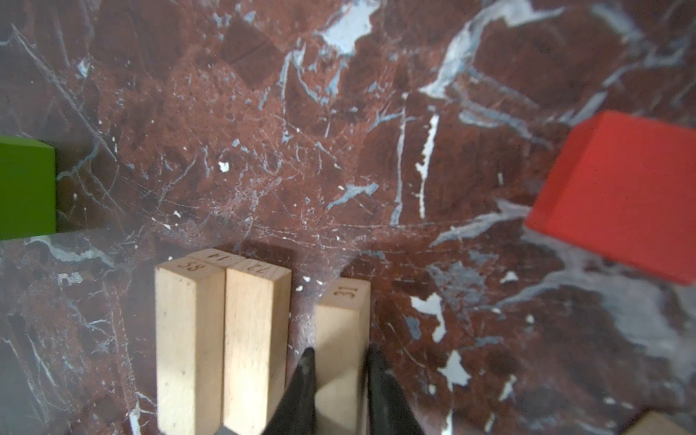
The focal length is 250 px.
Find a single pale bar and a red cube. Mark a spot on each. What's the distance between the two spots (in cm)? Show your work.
Single pale bar: at (343, 323), depth ≈ 7.7 cm
Red cube: at (617, 196), depth ≈ 5.7 cm
Offset across the image ≈ 7.3 cm
Depth offset = 7.7 - 5.7 = 2.0 cm
Straight-line distance = √(offset across the image² + depth offset²) = √(7.3² + 2.0²) = 7.6 cm
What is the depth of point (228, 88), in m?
0.113
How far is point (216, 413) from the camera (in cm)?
11.3
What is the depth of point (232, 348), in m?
0.110
